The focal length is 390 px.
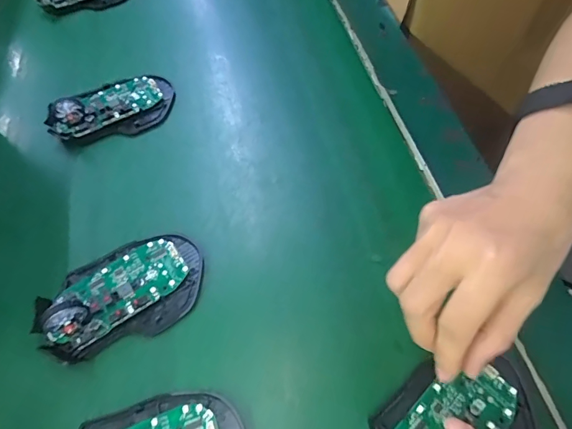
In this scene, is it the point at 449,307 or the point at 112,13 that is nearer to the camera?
the point at 449,307

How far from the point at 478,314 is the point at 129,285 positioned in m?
0.225

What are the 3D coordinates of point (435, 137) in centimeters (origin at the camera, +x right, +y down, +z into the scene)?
(13.3, -6.9, 35.1)

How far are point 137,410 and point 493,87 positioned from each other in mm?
623

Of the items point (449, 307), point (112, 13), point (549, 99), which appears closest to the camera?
point (449, 307)

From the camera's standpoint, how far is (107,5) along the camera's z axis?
49.2cm

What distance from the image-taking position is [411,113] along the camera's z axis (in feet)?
1.207

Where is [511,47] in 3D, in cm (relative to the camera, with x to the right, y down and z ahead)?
(30.9, -22.9, 54.0)

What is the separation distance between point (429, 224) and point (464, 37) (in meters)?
0.406

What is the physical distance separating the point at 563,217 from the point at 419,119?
17.5 cm

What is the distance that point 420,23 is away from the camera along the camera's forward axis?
1.622ft

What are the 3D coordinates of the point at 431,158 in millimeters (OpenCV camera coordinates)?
(126, -48, 341)

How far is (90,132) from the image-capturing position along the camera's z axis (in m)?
0.367

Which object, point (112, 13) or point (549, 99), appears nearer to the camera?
point (549, 99)

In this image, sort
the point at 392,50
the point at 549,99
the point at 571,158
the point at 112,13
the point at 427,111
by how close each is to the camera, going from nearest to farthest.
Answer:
the point at 571,158
the point at 549,99
the point at 427,111
the point at 392,50
the point at 112,13

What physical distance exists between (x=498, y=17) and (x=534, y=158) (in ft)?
1.160

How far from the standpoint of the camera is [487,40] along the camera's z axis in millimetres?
531

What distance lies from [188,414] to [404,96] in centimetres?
32.5

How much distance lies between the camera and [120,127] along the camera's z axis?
373mm

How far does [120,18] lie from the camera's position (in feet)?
1.641

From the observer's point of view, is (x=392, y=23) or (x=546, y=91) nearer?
(x=546, y=91)

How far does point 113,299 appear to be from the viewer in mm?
277

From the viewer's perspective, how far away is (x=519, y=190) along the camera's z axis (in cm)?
22.8
